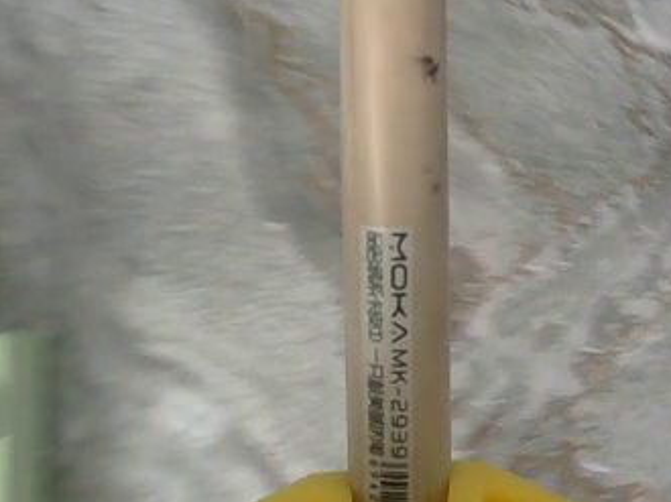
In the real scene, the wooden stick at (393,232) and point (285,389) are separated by 6.9 inches, point to point.
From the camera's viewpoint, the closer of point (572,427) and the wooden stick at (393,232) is the wooden stick at (393,232).
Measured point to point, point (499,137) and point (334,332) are 3.2 inches apart.
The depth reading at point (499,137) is 9.8 inches.
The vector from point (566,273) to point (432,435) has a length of 6.7 inches.
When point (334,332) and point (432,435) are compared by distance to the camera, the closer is point (432,435).
